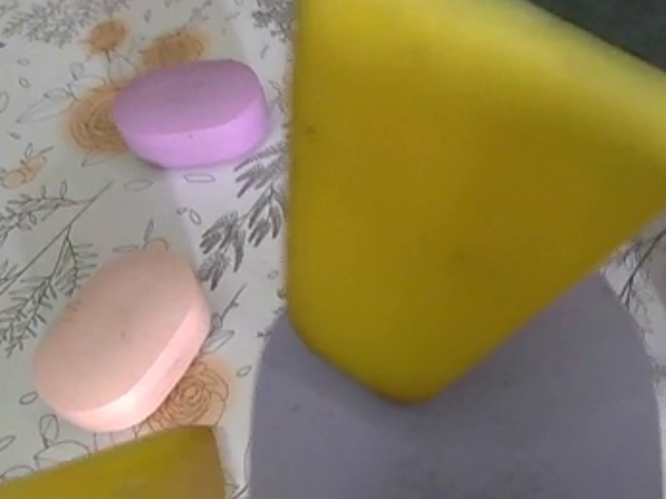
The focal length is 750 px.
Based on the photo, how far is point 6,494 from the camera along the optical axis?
0.263 feet

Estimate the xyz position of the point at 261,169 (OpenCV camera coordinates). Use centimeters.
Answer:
(-2.8, -3.3, 30.8)

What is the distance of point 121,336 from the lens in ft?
0.805

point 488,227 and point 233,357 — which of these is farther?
point 233,357

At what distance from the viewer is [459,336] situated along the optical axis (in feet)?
0.205

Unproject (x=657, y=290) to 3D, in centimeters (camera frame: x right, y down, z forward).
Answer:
(11.1, 1.5, 24.7)

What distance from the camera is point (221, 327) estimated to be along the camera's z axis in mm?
271

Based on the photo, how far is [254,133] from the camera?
0.999 feet

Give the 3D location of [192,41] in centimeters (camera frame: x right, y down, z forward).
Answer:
(-6.6, -9.9, 35.9)

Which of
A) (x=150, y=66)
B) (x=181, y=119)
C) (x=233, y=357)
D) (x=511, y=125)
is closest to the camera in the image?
(x=511, y=125)

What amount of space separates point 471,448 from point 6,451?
0.228 meters

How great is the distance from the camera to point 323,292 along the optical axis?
67mm

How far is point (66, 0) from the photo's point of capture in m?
0.392

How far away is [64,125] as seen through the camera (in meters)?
0.340

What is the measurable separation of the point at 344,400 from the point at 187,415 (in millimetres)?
191

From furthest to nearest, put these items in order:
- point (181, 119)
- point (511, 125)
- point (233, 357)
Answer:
point (181, 119) > point (233, 357) > point (511, 125)

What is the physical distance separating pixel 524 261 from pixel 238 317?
0.223 meters

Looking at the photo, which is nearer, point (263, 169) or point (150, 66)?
point (263, 169)

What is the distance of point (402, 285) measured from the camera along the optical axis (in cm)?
6.2

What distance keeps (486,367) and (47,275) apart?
0.831ft

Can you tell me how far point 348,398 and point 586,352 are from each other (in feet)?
0.079

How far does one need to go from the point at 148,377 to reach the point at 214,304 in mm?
43
